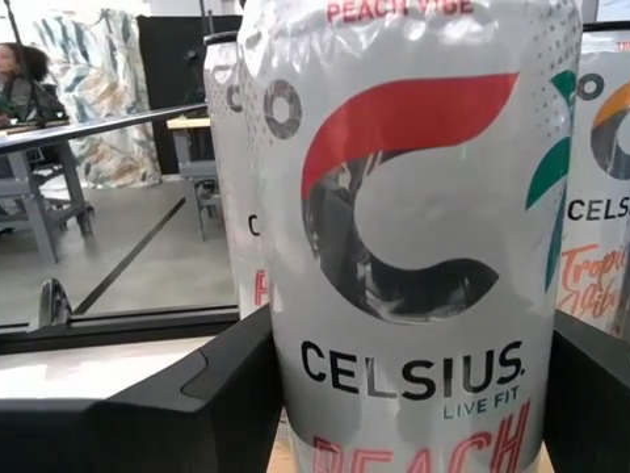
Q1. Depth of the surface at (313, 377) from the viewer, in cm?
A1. approximately 7.3 cm

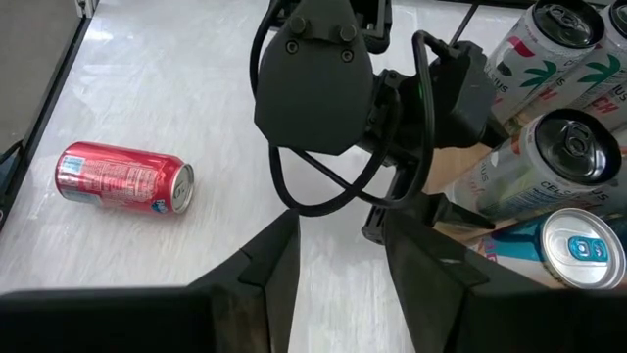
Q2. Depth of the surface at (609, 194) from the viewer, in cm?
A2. approximately 24.3 cm

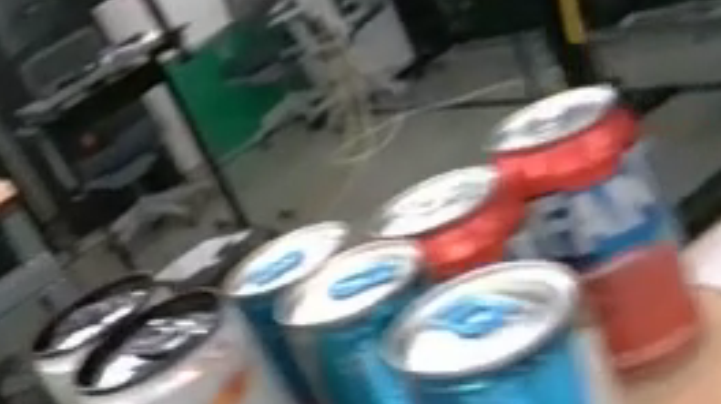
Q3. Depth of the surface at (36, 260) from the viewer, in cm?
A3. approximately 309.3 cm

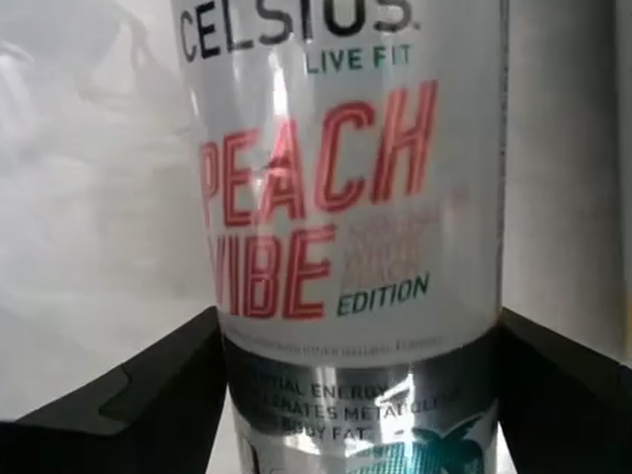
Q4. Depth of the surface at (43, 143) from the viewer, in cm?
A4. approximately 11.3 cm

